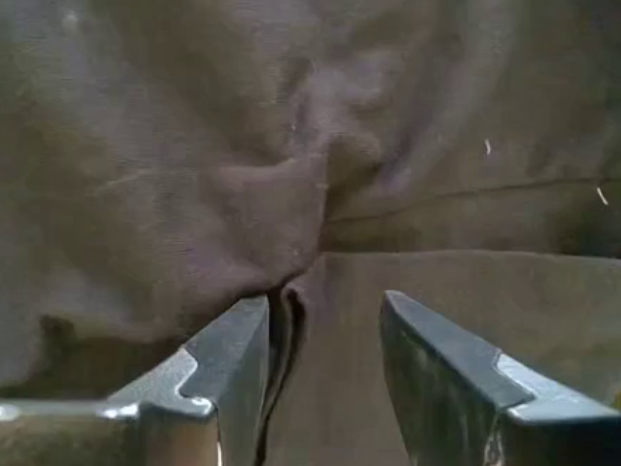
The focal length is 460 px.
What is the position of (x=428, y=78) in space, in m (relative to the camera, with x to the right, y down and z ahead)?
(0.032, -0.043, 0.128)

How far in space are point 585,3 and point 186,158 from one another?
5.07 inches

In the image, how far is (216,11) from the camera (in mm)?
103

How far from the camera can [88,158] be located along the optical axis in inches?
3.88

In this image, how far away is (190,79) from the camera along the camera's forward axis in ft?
0.35

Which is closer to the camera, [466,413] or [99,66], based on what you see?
[466,413]

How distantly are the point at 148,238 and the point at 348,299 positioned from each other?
5.6 cm

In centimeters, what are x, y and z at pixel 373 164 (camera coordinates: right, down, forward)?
(1.6, -1.8, 12.3)

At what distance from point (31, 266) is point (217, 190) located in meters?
0.05

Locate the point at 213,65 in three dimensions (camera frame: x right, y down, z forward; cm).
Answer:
(-2.3, -4.0, 10.7)

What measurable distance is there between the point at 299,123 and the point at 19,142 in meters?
0.07

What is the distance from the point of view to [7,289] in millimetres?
100

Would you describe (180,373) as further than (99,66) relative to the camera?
No

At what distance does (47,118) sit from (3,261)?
0.04m

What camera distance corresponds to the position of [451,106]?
0.426 feet

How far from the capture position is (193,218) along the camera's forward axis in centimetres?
10.8

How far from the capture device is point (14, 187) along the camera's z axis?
10.0cm

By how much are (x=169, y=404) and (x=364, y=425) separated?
91 mm

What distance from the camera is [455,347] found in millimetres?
77

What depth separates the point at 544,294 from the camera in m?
0.14

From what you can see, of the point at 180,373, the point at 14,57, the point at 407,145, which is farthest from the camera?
the point at 407,145

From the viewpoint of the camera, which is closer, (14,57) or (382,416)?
(14,57)

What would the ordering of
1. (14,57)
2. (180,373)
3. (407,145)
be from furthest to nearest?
(407,145), (14,57), (180,373)
